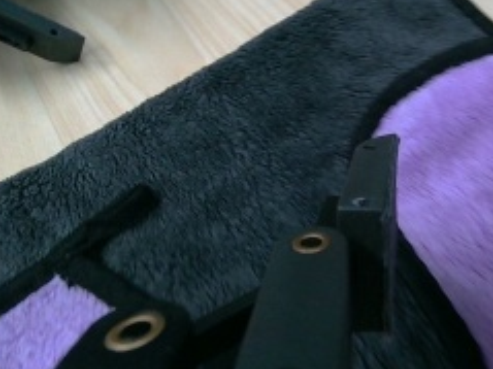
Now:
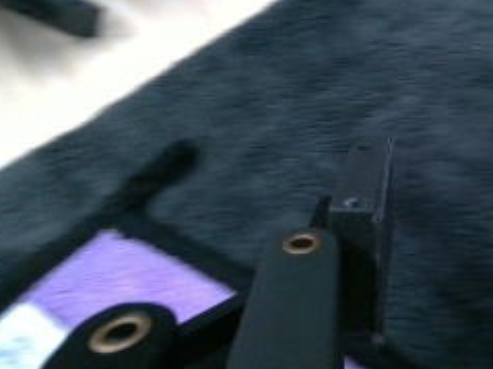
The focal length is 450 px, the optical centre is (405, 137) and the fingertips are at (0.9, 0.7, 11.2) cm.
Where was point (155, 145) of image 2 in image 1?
[118, 186]
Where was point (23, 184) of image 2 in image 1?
out of view
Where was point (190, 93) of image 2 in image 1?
[159, 133]
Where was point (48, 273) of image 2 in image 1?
out of view
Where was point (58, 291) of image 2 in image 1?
[0, 341]
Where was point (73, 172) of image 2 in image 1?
[34, 210]
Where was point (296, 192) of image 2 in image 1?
[253, 244]
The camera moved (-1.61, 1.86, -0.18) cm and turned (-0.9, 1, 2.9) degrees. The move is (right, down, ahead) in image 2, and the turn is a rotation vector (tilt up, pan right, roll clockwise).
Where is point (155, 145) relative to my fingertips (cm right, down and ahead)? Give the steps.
Match in image 1: (118, 186)
Lens distortion: small
With the camera's turn undone = (118, 186) rotated by (0.9, -1, -2.9) degrees = (110, 194)
Shift in y = 194 - 145 = 49 px
Pixels from centre = 194 - 137 = 57 px
Depth = (focal length * move down - pixels from centre * move ahead) / shift = (450 * 1.86 - 57 * (-0.18)) / 49 = (837 - (-10.26)) / 49 = 847.26 / 49 = 17.3 cm
Right of the camera = (x - centre x) * depth / focal length = (155 - 405) * 17.3 / 450 = -9.6 cm
Down from the camera = (y - centre y) * depth / focal length = (145 - 137) * 17.3 / 450 = 0.3 cm
From the fingertips = (right, down, depth) - fingertips = (-9.6, 0.3, 17.3) - (0.9, 0.7, 11.2) = (-10.5, -0.4, 6.1) cm
Between the fingers? no
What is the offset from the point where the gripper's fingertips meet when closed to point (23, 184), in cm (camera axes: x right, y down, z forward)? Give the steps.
Match in image 1: out of view, so can't triangulate
Estimated depth ~ 16.4 cm
Right of the camera ~ -14.1 cm
Down from the camera ~ 1.7 cm
From the fingertips = (right, down, depth) - fingertips = (-14.1, 1.7, 16.4) - (0.9, 0.7, 11.2) = (-15.0, 1.0, 5.2) cm
Between the fingers? no
